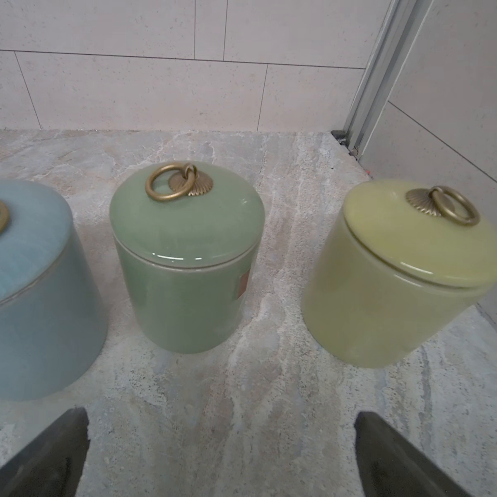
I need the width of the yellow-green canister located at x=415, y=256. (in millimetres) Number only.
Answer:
77
